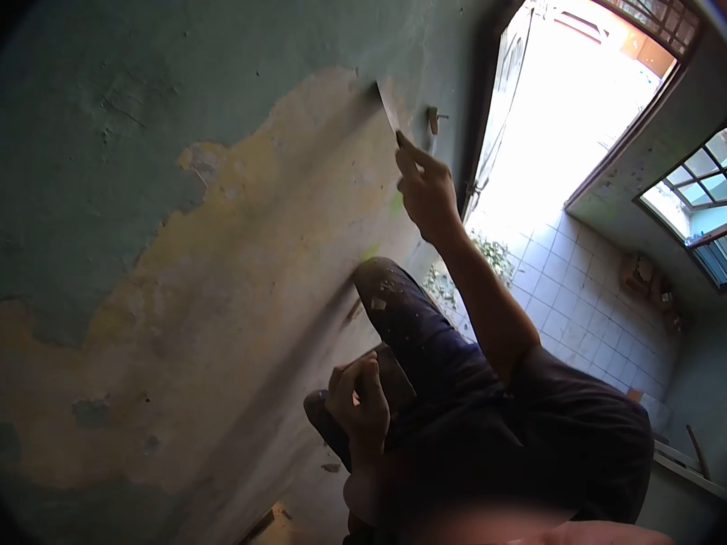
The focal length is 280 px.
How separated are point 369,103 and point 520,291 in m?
2.088

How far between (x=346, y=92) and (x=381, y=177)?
24.1 centimetres

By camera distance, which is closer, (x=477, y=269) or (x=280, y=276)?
(x=477, y=269)

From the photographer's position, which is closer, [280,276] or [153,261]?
[153,261]

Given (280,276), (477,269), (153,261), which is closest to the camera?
(153,261)

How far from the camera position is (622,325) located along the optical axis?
1591 millimetres

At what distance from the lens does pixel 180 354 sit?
0.263 metres

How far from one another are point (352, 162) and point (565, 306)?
2253 millimetres

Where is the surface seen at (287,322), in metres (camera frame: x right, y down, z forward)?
(-0.138, 0.090, 0.489)

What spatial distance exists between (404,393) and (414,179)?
0.970ft

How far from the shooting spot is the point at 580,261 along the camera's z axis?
6.127ft

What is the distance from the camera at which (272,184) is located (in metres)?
0.280

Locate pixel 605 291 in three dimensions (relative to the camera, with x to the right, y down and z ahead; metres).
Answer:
(2.114, 0.162, 1.756)

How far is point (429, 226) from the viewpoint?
1.112 feet

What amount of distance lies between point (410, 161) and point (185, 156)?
26.2 centimetres

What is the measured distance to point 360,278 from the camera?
0.656 meters

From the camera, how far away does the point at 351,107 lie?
320 mm

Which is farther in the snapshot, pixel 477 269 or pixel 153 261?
pixel 477 269

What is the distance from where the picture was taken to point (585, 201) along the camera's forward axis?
5.289ft

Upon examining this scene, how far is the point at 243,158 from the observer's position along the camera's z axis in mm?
226

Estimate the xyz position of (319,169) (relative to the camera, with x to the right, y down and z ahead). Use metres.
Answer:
(-0.057, -0.134, 0.345)

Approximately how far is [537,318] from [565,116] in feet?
6.831

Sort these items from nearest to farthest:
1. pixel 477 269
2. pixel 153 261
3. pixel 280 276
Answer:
pixel 153 261, pixel 477 269, pixel 280 276
